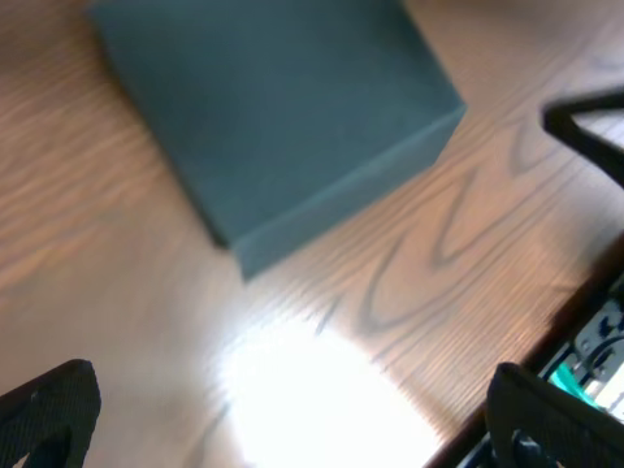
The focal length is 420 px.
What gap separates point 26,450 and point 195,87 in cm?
24.4

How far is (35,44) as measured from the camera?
12.41 inches

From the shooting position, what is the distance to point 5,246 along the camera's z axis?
0.309m

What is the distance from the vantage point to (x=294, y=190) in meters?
0.298

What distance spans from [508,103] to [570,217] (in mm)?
149

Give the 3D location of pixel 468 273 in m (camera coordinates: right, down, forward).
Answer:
(0.162, 0.041, 0.446)

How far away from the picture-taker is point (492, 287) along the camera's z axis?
1.495 ft

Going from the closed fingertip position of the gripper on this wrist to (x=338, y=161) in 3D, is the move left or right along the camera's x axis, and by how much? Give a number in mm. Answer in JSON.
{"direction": "right", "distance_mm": 25}

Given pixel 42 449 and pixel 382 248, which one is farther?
pixel 382 248

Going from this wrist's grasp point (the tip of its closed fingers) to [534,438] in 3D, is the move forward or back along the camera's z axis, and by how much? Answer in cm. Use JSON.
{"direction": "back", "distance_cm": 1.7}

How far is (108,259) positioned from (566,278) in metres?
0.478

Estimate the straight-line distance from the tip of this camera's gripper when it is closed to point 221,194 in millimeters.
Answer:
202

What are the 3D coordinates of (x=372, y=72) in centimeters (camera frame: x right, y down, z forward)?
(4.4, -12.0, 31.5)

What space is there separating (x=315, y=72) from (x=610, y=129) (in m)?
0.404

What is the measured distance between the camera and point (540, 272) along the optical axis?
1.565 feet

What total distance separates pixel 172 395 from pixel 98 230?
15.0cm

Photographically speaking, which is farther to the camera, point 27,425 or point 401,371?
point 401,371

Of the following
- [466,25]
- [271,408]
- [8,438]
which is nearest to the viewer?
[8,438]

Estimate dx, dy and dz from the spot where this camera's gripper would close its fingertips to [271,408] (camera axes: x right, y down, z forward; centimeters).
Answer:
(-3.1, 12.3, 28.2)

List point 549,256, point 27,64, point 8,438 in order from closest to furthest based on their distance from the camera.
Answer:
point 8,438 → point 27,64 → point 549,256

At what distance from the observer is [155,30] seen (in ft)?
0.871

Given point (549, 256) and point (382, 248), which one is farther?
point (549, 256)

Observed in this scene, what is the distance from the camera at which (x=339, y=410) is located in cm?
39.9

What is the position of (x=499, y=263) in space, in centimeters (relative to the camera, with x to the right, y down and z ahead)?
(19.9, 3.1, 45.9)

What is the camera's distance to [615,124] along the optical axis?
0.511 meters

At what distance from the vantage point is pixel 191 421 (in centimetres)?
35.4

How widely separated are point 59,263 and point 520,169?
45.9 cm
